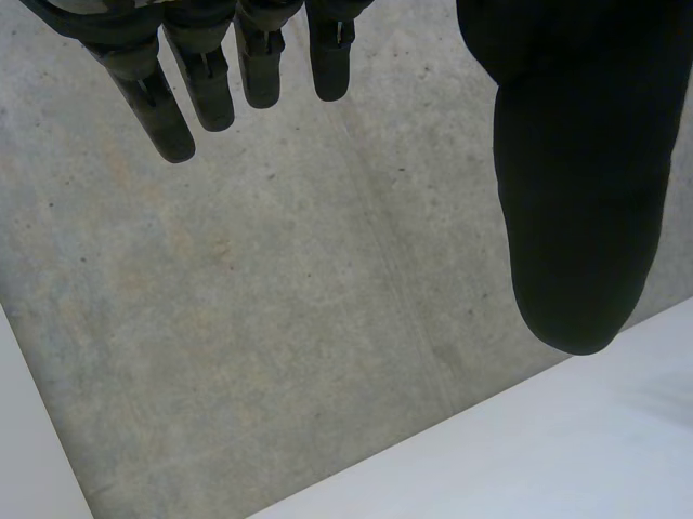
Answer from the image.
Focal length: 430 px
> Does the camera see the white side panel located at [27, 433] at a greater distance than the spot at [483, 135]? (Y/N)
N
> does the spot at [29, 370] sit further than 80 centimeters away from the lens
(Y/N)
N
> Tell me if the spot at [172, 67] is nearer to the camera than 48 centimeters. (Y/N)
N
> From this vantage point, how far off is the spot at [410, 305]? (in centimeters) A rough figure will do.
roughly 72 centimeters
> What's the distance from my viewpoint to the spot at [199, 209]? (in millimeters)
roughly 664 millimeters
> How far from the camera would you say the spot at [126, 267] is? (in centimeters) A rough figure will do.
roughly 65 centimeters
